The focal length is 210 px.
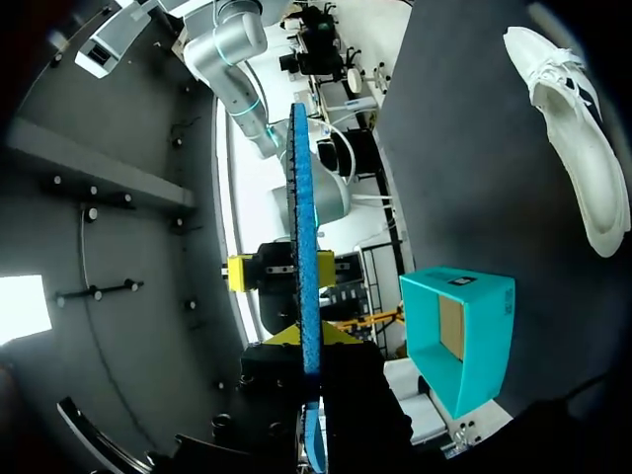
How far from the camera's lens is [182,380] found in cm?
191.0

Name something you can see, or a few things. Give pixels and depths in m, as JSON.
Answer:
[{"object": "edge-on insole", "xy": [307, 248], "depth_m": 0.071}]

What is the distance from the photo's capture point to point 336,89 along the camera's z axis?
10.275 feet

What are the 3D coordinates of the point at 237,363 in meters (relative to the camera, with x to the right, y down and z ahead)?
(-1.352, 2.144, 3.052)

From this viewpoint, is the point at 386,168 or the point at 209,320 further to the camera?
the point at 209,320

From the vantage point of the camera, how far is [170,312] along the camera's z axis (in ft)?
7.277

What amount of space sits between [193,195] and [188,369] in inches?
105.47

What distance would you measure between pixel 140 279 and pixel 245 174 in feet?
7.672

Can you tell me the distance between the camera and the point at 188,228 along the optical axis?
9.749ft

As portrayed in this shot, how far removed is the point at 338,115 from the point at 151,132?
303.2 centimetres

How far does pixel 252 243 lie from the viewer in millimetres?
3244

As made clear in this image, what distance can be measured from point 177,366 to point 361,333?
102.16 inches

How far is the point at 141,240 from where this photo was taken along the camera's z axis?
1950 mm

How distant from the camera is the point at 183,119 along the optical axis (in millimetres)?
2938

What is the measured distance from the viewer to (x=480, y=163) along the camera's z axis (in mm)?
300

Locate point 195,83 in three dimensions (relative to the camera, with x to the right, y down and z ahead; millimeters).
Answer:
(-2648, -3529, 3042)

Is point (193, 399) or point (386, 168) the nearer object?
point (386, 168)
